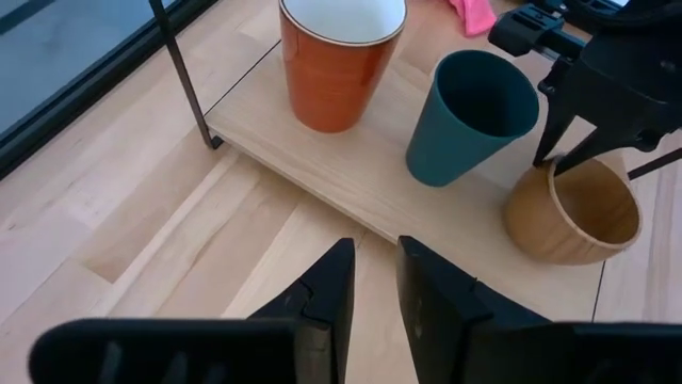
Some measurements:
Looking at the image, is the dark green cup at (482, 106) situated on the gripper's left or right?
Right

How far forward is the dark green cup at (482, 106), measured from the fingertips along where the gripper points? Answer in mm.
216 millimetres

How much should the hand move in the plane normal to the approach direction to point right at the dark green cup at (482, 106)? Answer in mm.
Right: 111 millimetres; up: 27 millimetres

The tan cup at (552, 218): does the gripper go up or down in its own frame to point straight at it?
Down

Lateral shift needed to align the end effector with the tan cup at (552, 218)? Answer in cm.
Right: 15.8 centimetres

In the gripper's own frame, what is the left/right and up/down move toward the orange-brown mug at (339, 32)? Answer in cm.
Left: 1.4 centimetres; up: 8.0 centimetres

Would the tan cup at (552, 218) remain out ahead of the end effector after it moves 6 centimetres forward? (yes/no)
Yes

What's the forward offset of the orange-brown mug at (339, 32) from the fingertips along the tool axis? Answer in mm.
163 millimetres

